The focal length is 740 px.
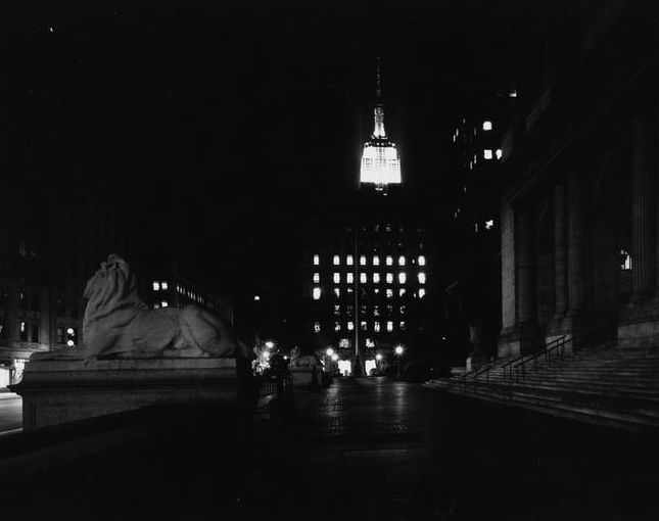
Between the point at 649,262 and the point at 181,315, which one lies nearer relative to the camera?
the point at 181,315

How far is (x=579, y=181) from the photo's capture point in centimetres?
4047

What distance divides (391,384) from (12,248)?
4106cm

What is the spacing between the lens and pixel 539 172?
45406 mm

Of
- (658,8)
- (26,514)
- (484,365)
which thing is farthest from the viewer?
(484,365)

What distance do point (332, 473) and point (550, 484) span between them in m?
2.59

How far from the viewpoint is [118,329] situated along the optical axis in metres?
12.2

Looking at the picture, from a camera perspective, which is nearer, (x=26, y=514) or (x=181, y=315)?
(x=26, y=514)

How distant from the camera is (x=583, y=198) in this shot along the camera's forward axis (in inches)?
1585

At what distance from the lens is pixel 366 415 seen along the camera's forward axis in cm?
1938

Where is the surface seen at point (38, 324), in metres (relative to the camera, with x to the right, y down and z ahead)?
(-29.67, 6.51, 75.19)

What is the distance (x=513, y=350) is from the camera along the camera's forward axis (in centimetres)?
4847

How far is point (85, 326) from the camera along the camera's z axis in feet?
40.1

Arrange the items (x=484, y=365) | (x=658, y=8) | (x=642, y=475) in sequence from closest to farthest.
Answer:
1. (x=642, y=475)
2. (x=658, y=8)
3. (x=484, y=365)

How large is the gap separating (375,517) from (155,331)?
21.8 feet

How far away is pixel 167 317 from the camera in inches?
488

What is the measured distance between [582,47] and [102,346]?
1431 inches

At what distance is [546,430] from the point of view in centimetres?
1536

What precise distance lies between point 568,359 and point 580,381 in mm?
7301

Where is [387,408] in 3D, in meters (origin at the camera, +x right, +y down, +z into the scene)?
(1.79, 4.54, 22.67)

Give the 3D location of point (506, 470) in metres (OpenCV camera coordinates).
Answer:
(2.25, 2.68, 9.41)

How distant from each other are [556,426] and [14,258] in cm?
6612

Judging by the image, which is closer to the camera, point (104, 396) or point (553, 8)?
point (104, 396)
